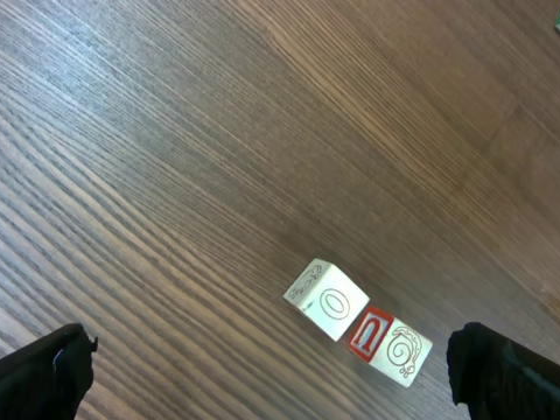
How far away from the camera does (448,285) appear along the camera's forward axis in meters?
0.254

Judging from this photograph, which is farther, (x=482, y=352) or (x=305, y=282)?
(x=305, y=282)

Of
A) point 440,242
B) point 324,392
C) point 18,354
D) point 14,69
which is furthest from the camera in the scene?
point 440,242

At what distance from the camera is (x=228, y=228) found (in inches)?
8.49

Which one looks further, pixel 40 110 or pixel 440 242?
pixel 440 242

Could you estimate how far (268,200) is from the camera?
0.222 metres

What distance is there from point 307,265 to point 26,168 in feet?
0.523

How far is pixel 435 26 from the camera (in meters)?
0.255

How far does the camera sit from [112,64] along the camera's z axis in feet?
0.659

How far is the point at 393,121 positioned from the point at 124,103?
0.535 ft

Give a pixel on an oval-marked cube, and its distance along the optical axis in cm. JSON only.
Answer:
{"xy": [328, 300], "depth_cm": 19.9}

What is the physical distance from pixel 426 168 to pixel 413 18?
3.95 inches

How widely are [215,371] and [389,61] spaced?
219 mm

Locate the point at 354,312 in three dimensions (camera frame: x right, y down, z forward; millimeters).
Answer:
(40, 55, 202)

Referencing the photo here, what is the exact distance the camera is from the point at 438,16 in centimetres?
25.6

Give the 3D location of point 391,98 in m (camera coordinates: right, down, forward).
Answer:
(0.072, -0.072, 0.245)

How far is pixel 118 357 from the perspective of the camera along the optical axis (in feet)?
0.654

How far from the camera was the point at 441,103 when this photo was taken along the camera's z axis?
25.5 cm
